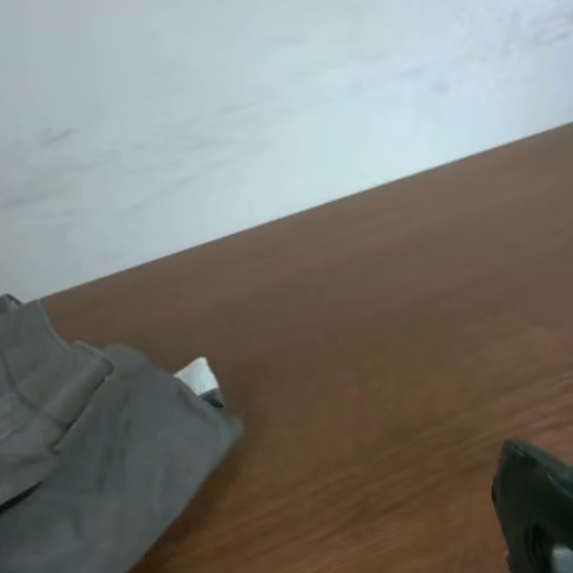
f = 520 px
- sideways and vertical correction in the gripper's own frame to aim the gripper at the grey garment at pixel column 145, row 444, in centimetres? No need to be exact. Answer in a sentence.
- It's 6 cm to the left and 13 cm down.
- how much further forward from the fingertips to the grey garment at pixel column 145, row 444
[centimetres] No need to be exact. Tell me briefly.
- Around 14 cm forward.
